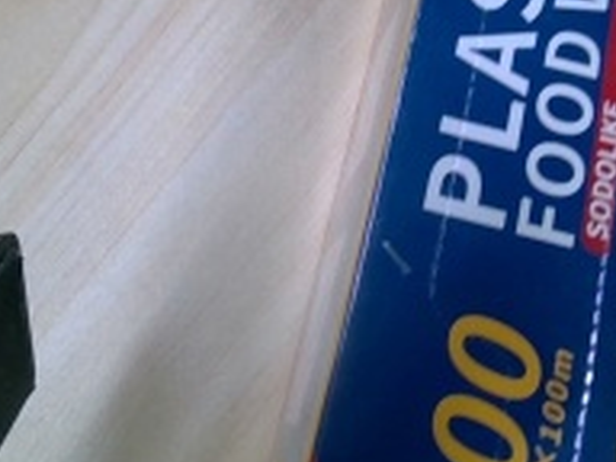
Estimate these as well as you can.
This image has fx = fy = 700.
Query: Where along the depth axis is pixel x=251, y=213, counting from the camera?
Result: around 16.9 centimeters
Query: Tell me the distance from the viewpoint to pixel x=40, y=437.
Result: around 14.8 centimeters
Query: If I'm looking through this camera, how far away is pixel x=94, y=405?
Result: around 15.1 centimeters
Query: Find the distance between pixel x=1, y=216 and the camera.
Result: around 15.7 centimeters
Query: Please tell me the depth of pixel x=152, y=367 as seen from the camera.
Result: around 15.6 centimeters
Query: More than 7 centimeters between the camera and pixel x=107, y=59? Write 1 for yes and 0 for no.
Result: 1
Query: Need depth of pixel x=181, y=399 from the camera.
Result: around 15.5 centimeters
